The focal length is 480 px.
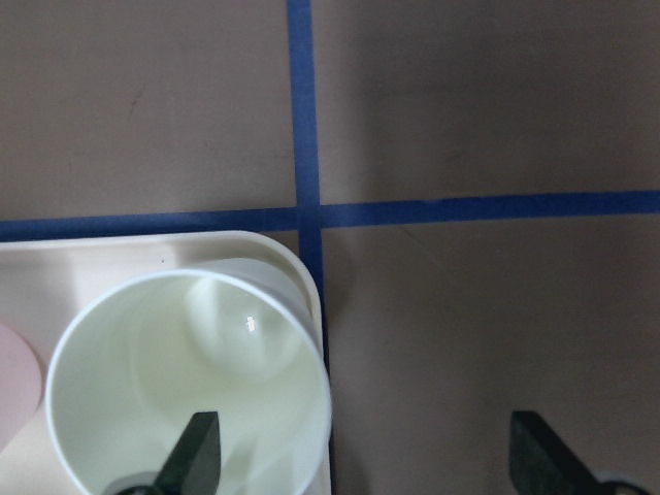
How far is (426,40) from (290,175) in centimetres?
7.8

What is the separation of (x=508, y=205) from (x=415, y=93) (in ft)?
0.20

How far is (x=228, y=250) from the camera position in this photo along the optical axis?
0.20 m

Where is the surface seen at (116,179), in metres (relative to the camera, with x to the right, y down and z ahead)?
(-0.091, -0.029, 0.202)

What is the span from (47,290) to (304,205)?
11.7 centimetres

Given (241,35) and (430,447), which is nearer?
(241,35)

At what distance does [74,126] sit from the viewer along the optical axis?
0.20 meters

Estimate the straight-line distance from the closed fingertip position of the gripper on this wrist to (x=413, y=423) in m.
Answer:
0.07

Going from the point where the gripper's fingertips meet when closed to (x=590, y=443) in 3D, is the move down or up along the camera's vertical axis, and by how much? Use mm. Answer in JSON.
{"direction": "down", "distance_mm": 32}

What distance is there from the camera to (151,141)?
199mm

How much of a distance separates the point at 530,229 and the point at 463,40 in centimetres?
8.3

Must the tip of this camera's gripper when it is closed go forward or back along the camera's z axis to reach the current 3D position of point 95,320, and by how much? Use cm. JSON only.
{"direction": "back", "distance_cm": 2.1}

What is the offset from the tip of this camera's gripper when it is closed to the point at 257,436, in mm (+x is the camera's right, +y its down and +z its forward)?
(-41, 15, 24)

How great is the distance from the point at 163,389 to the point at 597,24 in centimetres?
22.5

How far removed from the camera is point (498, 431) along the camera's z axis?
0.718ft

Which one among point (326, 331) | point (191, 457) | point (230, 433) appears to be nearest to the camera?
point (191, 457)

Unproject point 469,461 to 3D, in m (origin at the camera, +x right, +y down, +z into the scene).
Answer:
(0.063, 0.098, 0.221)

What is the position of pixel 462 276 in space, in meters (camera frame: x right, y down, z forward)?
(0.056, 0.012, 0.208)

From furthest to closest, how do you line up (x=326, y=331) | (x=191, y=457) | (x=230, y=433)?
1. (x=326, y=331)
2. (x=230, y=433)
3. (x=191, y=457)

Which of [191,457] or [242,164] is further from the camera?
[242,164]

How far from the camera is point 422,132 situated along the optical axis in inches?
7.83

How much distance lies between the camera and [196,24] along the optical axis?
0.631 feet

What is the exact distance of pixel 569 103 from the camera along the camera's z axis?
19.7 cm

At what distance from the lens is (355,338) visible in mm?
212

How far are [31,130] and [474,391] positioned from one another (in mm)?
222

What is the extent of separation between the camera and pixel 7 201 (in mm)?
203
